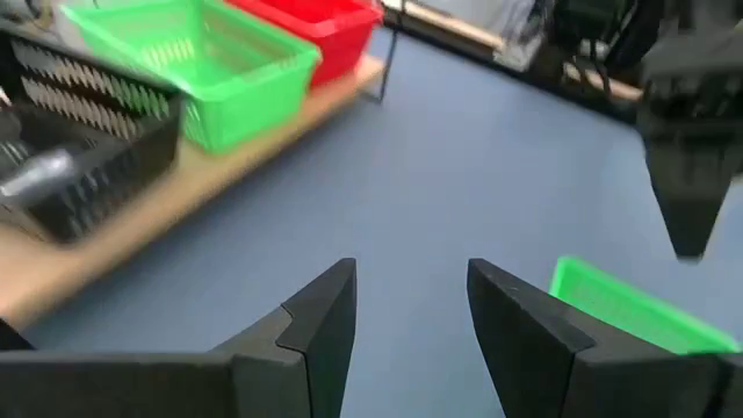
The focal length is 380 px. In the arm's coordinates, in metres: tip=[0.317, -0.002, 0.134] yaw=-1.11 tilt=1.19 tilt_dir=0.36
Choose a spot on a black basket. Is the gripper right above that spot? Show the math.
Black basket: at (94, 115)
Where the gripper would land: below the picture
Error right in the picture ≈ -0.192 m
Error up in the picture ≈ 0.170 m
Picture right, in the arm's axes = (cos(yaw), sin(yaw)) = (cos(-1.11), sin(-1.11)) = (0.445, -0.896)
Picture up, in the arm's axes = (-sin(yaw), cos(yaw)) = (0.896, 0.445)
Move = error right × picture right + error up × picture up = -0.192 × (0.445, -0.896) + 0.170 × (0.896, 0.445) = (0.067, 0.248) m
New position = tip + move = (0.317, -0.002) + (0.067, 0.248) = (0.384, 0.246) m
Distance to move = √(0.067² + 0.248²) = 0.257 m
Lined up (within 0.02 m)? 0.257 ≥ 0.02, so no
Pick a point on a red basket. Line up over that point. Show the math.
Red basket: at (333, 22)
Where the gripper would land: below the picture
Error right in the picture ≈ -0.041 m
Error up in the picture ≈ 0.286 m
Picture right, in the arm's axes = (cos(yaw), sin(yaw)) = (cos(-1.11), sin(-1.11)) = (0.445, -0.896)
Picture up, in the arm's axes = (-sin(yaw), cos(yaw)) = (0.896, 0.445)
Move = error right × picture right + error up × picture up = -0.041 × (0.445, -0.896) + 0.286 × (0.896, 0.445) = (0.238, 0.164) m
New position = tip + move = (0.317, -0.002) + (0.238, 0.164) = (0.555, 0.162) m
Distance to move = √(0.238² + 0.164²) = 0.289 m
Lined up already (within 0.02 m)? 0.289 ≥ 0.02, so no
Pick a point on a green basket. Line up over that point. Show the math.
Green basket: at (194, 42)
Where the gripper would land: below the picture
Error right in the picture ≈ -0.170 m
Error up in the picture ≈ 0.307 m
Picture right, in the arm's axes = (cos(yaw), sin(yaw)) = (cos(-1.11), sin(-1.11)) = (0.445, -0.896)
Picture up, in the arm's axes = (-sin(yaw), cos(yaw)) = (0.896, 0.445)
Move = error right × picture right + error up × picture up = -0.170 × (0.445, -0.896) + 0.307 × (0.896, 0.445) = (0.199, 0.289) m
New position = tip + move = (0.317, -0.002) + (0.199, 0.289) = (0.516, 0.287) m
Distance to move = √(0.199² + 0.289²) = 0.351 m
Lined up already (within 0.02 m)? 0.351 ≥ 0.02, so no
